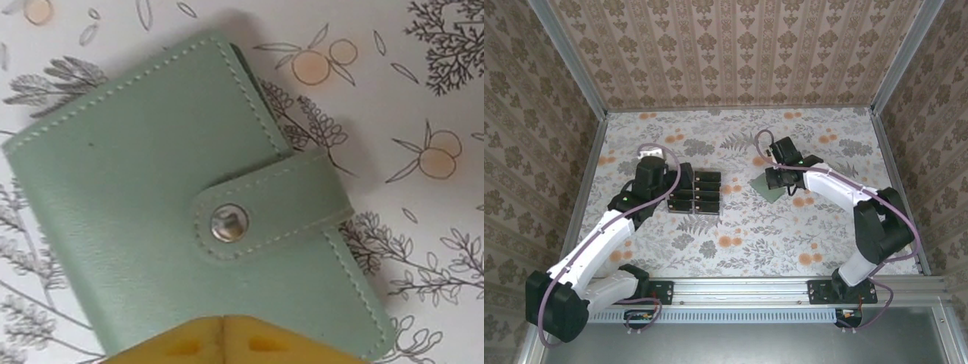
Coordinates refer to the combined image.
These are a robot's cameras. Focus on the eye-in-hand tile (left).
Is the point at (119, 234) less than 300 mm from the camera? yes
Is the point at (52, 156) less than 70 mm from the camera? no
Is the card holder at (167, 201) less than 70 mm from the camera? no
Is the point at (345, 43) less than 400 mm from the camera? yes
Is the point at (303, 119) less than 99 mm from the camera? no
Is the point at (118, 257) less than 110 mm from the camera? no
